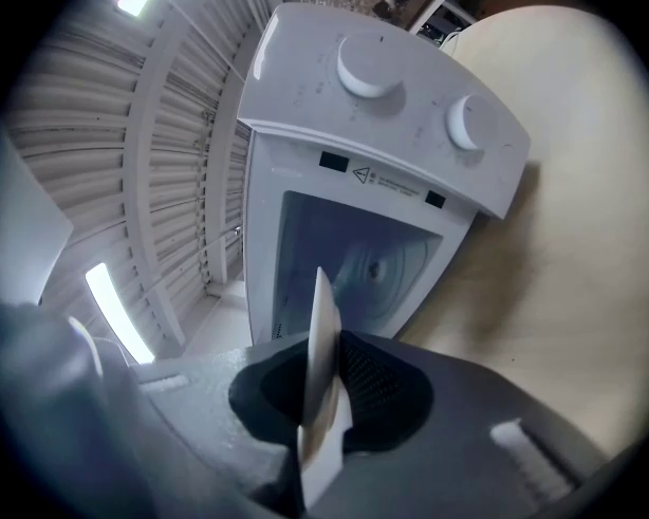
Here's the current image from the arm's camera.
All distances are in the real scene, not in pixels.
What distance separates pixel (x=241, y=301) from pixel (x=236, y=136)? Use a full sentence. Going straight from pixel (x=241, y=301) to pixel (x=236, y=136) covers 11.1 feet.
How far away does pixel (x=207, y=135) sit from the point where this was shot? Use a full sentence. Seen from the camera, pixel (x=207, y=135) lies at a depth of 5.9 feet.
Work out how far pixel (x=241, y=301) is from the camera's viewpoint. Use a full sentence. The depth at pixel (x=241, y=301) is 10.2 feet.
